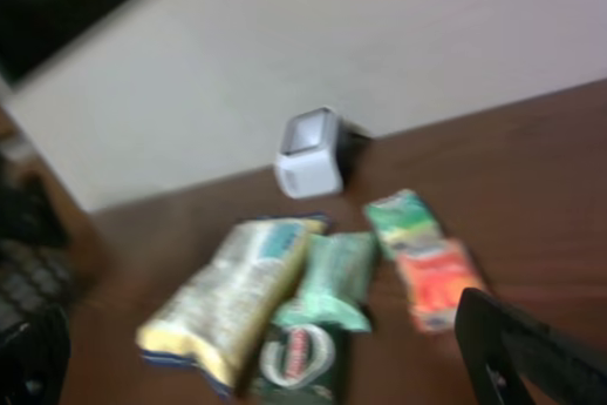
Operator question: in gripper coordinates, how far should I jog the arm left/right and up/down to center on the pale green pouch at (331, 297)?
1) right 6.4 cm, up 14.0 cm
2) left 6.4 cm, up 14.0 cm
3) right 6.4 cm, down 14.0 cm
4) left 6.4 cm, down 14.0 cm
3
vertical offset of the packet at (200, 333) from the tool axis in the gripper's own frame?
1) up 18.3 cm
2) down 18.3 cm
2
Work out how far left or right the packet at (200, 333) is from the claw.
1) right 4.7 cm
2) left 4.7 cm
2
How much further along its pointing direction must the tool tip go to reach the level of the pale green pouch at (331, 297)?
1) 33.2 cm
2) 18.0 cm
2
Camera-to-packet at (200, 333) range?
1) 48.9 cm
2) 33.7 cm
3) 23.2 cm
2
